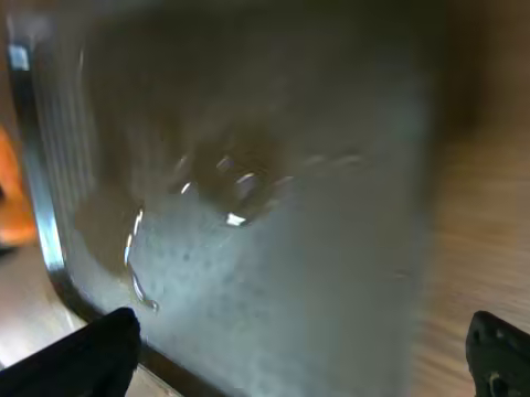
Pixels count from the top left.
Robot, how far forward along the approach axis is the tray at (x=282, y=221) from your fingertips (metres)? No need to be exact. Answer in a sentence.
The approach-axis offset between the TCP and the tray at (x=282, y=221) is 0.11 meters.

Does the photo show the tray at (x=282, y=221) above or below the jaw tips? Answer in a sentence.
The tray at (x=282, y=221) appears above the jaw tips in the photo.

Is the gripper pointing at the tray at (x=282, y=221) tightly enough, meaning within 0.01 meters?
Nope

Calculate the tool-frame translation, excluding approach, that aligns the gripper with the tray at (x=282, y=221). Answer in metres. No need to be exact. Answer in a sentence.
The sideways and vertical offset from the gripper's axis to the tray at (x=282, y=221) is 0.01 meters left and 0.03 meters down.

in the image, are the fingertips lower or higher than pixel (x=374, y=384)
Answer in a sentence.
In the image, the fingertips appear higher than pixel (x=374, y=384).

